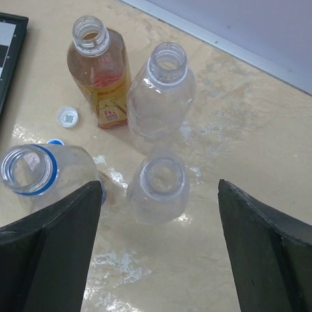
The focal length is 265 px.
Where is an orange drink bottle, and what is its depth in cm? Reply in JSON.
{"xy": [97, 64], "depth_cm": 24.0}
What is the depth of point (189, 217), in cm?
37.4
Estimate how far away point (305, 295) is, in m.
0.063
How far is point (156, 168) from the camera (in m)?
0.180
